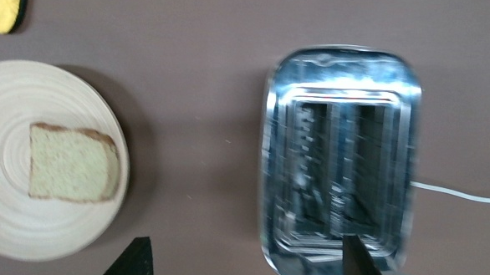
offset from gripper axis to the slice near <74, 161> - 11.1 inches to the left, 1.4 inches down
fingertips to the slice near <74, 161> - 17.1 inches
